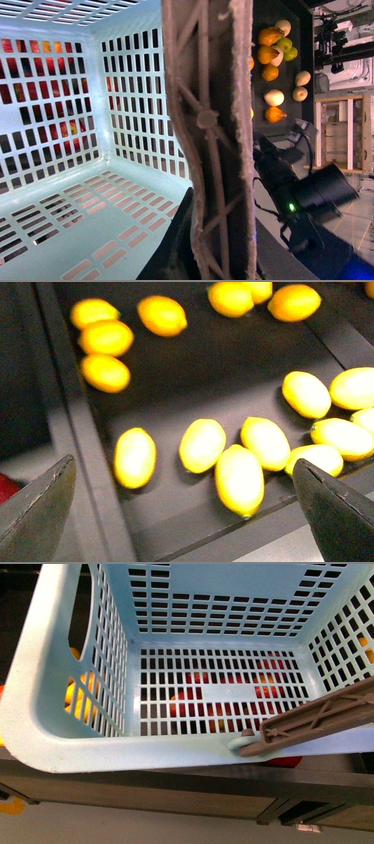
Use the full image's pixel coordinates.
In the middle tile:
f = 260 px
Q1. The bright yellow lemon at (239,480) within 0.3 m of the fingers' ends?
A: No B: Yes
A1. B

